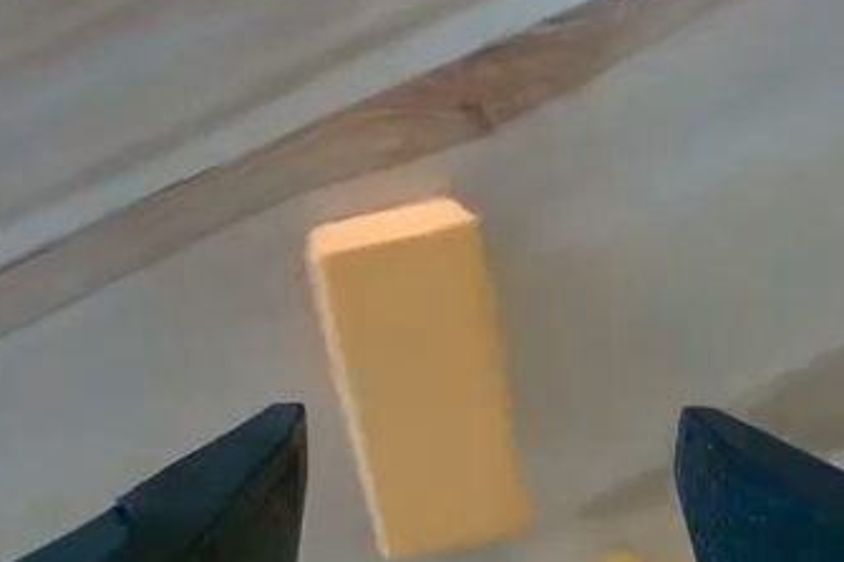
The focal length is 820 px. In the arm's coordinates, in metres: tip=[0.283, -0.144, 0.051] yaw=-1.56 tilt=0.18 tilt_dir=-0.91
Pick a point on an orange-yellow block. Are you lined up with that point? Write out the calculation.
Orange-yellow block: pixel (394, 260)
Spot straight below the gripper: (461, 368)
Error right in the picture ≈ -0.011 m
Error up in the picture ≈ 0.020 m
Picture right, in the arm's axes = (cos(yaw), sin(yaw)) = (cos(-1.56), sin(-1.56)) = (0.011, -1.000)
Picture up, in the arm's axes = (-sin(yaw), cos(yaw)) = (1.000, 0.011)
Move = error right * picture right + error up * picture up = -0.011 * (0.011, -1.000) + 0.020 * (1.000, 0.011) = (0.020, 0.011) m
Goal = tip + move = (0.283, -0.144) + (0.020, 0.011) = (0.303, -0.133) m
Length of the move = sqrt(0.020^2 + 0.011^2) = 0.023 m
Lined up (within 0.02 m)? 0.023 >= 0.02, so no
